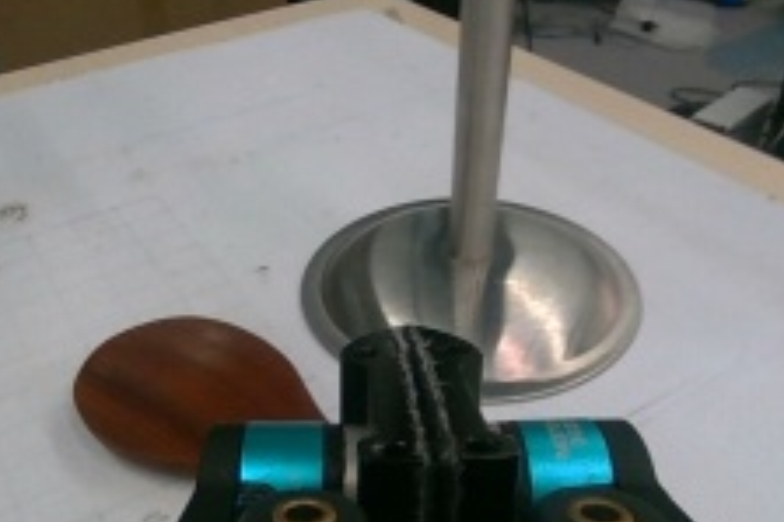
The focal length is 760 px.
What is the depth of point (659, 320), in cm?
31.8
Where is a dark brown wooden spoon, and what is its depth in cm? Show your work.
Pixel: (183, 376)
Endpoints: (91, 432), (277, 351)
Span in pixels = sqrt((277 - 91)^2 + (432 - 351)^2) = 203 px
True span ≈ 7.6 cm
Distance from the camera = focal length * true span / span in pixels = 760 * 7.6 / 203 = 28.5 cm
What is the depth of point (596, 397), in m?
0.287
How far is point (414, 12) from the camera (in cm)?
65.1
